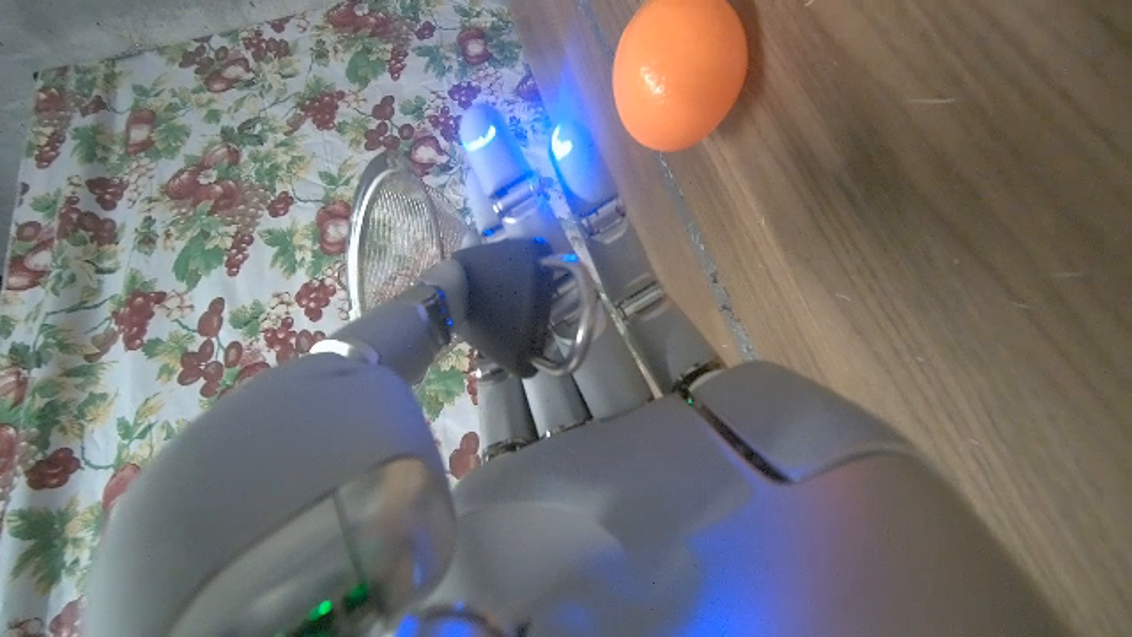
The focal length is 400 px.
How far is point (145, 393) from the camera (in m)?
0.536
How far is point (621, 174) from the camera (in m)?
0.442
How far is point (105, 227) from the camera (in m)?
0.625
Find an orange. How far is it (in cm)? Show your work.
Pixel: (681, 50)
Opposite edges: (612, 76), (745, 76)
Span in the image = 745 − 612 = 133 px
Real span ≈ 7.1 cm
Depth = focal length × real span / span in the image = 400 × 7.1 / 133 = 21.4 cm
